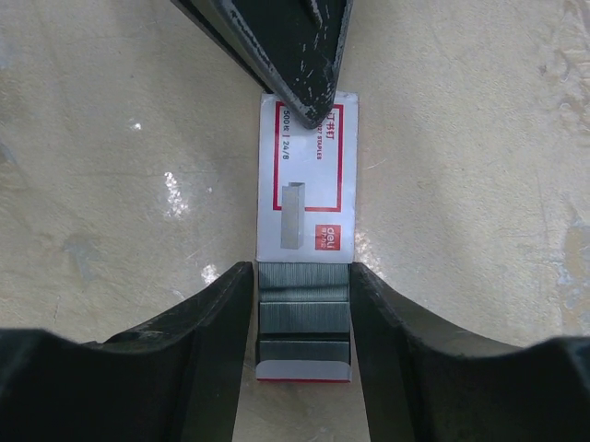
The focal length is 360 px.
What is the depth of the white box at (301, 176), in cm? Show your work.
Actual span ~ 3.8 cm
Endpoints: (259, 175), (355, 178)
Span in pixels = sqrt((355 - 259)**2 + (178 - 175)**2) = 96 px
Depth = focal length * actual span / span in pixels = 360 * 3.8 / 96 = 14.2 cm
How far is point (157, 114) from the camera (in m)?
0.152
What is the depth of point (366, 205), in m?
0.155
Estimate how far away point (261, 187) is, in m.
0.142
